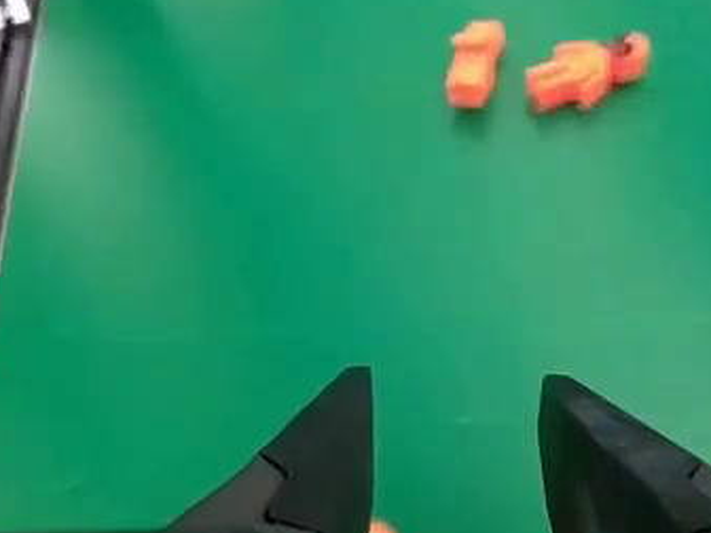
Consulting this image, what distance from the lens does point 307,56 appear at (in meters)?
0.247

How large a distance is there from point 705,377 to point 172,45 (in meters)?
0.219

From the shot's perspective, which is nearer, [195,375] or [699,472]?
[699,472]

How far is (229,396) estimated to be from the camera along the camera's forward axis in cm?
18.1

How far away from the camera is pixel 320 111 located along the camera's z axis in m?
0.231

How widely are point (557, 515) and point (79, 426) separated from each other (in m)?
0.141

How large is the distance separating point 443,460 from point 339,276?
0.197 feet

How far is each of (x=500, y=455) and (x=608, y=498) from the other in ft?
0.281

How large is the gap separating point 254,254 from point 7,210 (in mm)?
98

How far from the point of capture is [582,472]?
8.0 cm

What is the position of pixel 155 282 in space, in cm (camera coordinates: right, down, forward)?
(-5.9, 0.5, 20.8)

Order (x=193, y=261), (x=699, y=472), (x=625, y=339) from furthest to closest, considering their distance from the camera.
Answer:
(x=193, y=261) > (x=625, y=339) > (x=699, y=472)

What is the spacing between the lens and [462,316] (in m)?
0.178

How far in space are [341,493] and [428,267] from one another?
11.9 cm

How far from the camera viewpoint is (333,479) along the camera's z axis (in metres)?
0.072

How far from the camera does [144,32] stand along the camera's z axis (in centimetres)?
27.8

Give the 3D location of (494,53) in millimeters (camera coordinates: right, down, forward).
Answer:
(44, -67, 216)

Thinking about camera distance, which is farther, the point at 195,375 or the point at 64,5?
the point at 64,5

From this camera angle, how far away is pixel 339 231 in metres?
0.202

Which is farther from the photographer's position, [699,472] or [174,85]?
[174,85]

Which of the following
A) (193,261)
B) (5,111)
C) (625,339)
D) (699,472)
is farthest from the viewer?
(5,111)

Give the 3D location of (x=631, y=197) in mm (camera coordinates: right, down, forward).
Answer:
(77, -19, 186)

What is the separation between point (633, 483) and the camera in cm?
6.7
